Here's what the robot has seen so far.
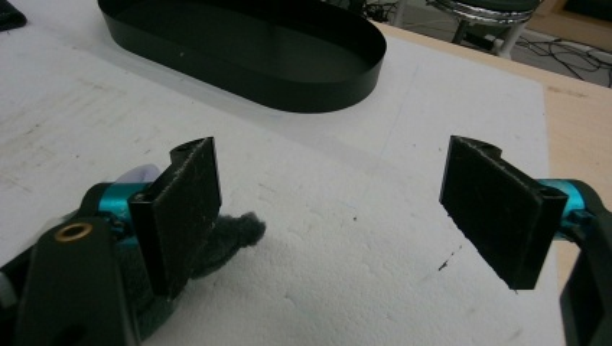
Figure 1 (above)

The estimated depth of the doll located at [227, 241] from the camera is 5.4 inches.
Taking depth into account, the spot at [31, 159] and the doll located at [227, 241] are 6.5 inches apart.
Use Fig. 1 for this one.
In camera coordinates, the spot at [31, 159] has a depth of 8.1 inches.
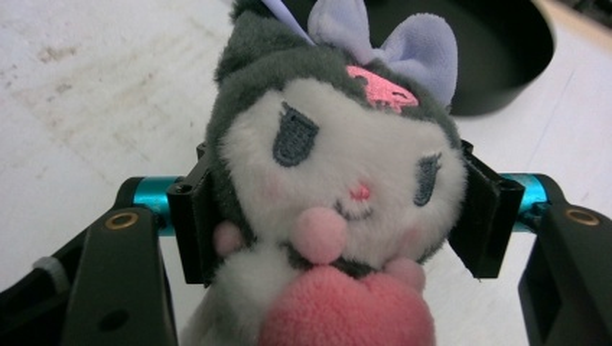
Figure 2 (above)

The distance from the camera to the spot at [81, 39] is 8.4 inches.
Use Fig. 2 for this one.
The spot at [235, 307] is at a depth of 2.6 inches.
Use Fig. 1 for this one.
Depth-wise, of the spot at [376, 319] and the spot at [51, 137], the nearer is the spot at [376, 319].
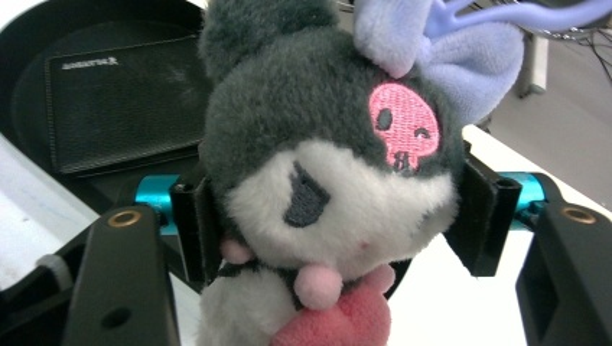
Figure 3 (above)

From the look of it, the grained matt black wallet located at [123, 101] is 8.2 inches from the camera.
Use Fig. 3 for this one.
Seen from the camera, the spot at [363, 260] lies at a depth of 3.0 inches.
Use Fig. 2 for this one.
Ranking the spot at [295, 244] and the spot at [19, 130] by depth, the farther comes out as the spot at [19, 130].
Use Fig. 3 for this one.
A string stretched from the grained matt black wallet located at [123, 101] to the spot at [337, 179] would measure 7.6 inches.
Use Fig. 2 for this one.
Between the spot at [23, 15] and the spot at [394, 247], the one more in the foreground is the spot at [394, 247].
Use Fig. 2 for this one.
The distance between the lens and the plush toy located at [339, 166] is 2.8 inches.
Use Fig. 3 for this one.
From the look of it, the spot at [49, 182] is 7.5 inches from the camera.
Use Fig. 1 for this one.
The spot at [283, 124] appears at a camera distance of 9.7 inches.
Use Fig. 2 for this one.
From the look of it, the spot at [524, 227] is 3.2 inches from the camera.
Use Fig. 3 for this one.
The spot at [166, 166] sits 8.2 inches from the camera.
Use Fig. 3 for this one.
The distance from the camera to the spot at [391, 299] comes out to 8.1 inches.
